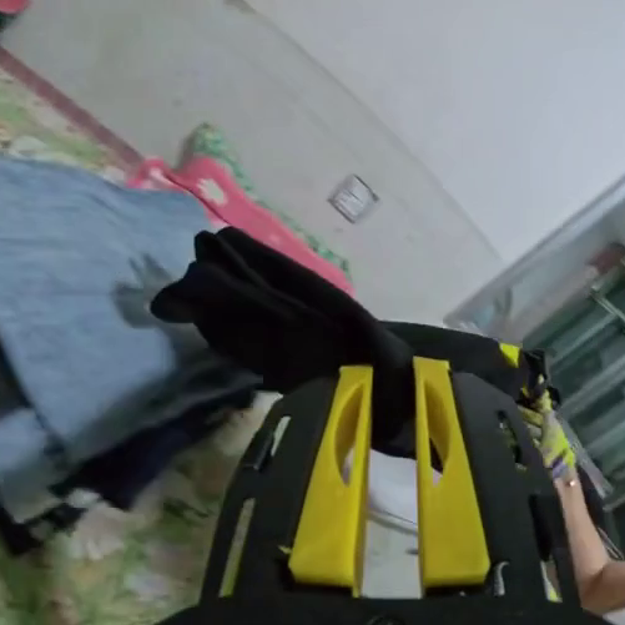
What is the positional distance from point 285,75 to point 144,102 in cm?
36.6

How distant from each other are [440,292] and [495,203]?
30.0cm

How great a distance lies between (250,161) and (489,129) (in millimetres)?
599

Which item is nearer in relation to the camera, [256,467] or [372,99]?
[256,467]

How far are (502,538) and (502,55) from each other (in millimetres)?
995

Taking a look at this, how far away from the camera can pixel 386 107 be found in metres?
0.767

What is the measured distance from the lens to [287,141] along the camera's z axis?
0.828 metres

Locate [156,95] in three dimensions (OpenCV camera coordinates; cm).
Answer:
(-42.2, -54.6, 78.5)

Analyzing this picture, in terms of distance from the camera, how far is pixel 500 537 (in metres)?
0.053

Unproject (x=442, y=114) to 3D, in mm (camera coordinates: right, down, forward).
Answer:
(285, -497, 755)

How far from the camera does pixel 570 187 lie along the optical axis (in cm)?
78.1

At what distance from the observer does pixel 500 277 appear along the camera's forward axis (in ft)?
3.080

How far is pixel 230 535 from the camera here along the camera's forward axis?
66 mm

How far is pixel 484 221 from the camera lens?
867 mm

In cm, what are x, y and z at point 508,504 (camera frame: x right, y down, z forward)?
(4.0, 4.1, 5.9)

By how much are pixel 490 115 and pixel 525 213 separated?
0.291 meters

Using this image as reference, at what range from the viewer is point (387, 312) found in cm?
102.8

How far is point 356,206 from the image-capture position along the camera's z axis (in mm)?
890

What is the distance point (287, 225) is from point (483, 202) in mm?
519

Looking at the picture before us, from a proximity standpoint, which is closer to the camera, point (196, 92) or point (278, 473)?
point (278, 473)
